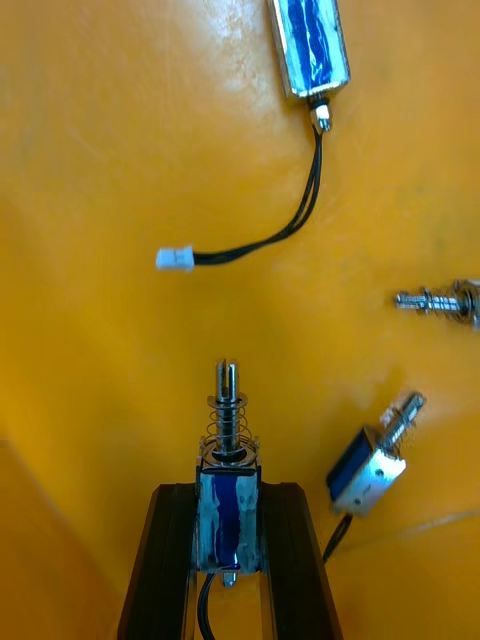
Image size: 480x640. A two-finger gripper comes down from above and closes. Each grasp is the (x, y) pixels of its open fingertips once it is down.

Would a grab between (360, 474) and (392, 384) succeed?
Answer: No

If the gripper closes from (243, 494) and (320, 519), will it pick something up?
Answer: No

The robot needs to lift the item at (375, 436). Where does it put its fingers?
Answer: [[327, 429], [409, 461]]

